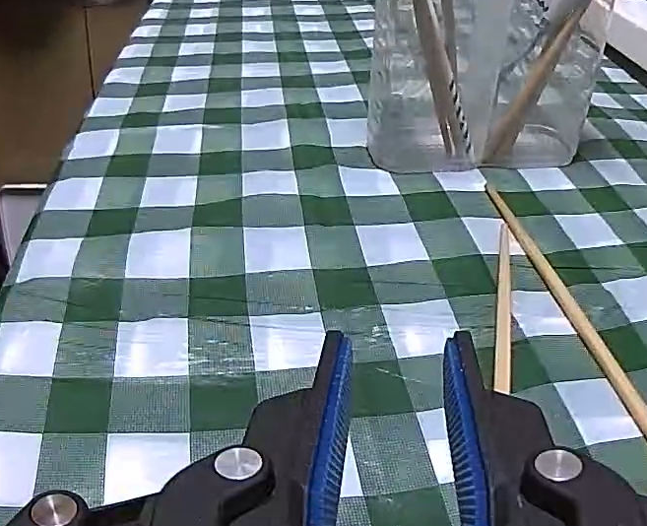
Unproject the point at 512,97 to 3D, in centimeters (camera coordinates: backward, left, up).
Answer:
(-34.4, -11.4, 10.0)

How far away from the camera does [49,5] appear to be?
0.697 meters

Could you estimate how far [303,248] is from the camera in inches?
11.75

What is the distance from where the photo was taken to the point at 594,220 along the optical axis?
326 mm

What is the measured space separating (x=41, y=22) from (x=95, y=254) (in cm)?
59.1

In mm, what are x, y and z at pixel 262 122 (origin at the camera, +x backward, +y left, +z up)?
(-404, 43, 94)

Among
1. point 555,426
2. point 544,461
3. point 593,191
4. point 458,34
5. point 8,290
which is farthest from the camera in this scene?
point 593,191

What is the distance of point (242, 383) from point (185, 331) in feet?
0.122

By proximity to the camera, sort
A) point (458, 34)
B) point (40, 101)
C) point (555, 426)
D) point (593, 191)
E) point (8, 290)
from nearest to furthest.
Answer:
point (555, 426), point (8, 290), point (458, 34), point (593, 191), point (40, 101)

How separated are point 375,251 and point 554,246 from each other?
9.7 centimetres

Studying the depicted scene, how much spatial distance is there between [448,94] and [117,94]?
0.843 feet

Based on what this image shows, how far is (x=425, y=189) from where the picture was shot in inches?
13.53

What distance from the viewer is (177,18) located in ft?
1.943

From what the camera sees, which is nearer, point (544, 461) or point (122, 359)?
point (544, 461)

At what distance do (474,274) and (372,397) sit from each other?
0.295ft

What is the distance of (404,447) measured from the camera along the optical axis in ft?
0.694

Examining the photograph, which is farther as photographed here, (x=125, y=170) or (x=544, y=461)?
(x=125, y=170)

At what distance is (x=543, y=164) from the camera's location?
0.373 metres

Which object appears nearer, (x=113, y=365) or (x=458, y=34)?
(x=113, y=365)

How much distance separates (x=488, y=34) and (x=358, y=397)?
0.709ft

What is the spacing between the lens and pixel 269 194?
1.093 feet

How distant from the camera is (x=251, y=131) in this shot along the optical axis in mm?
393

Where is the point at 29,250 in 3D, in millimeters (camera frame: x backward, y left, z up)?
(-286, 152, 3)
